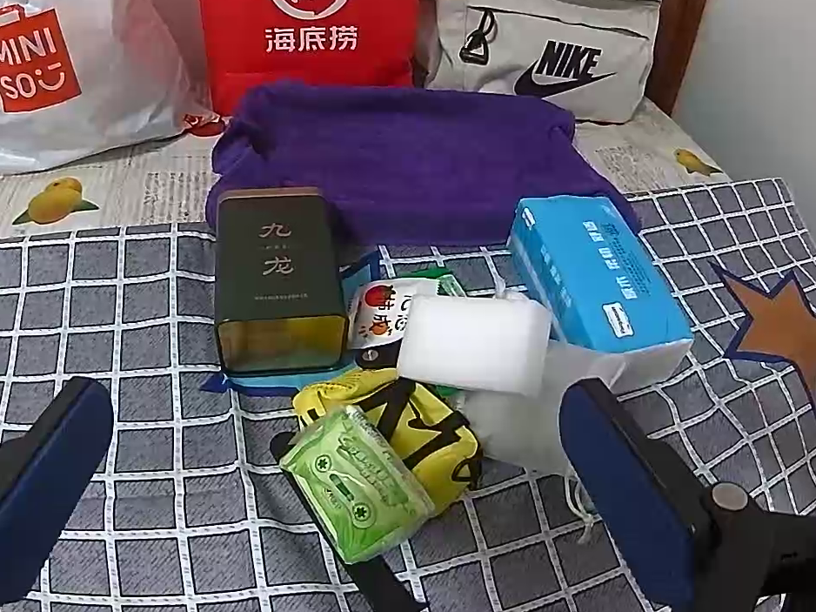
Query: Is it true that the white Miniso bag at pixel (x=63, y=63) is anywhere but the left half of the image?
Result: no
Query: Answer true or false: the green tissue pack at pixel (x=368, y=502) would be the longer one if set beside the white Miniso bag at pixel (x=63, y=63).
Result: false
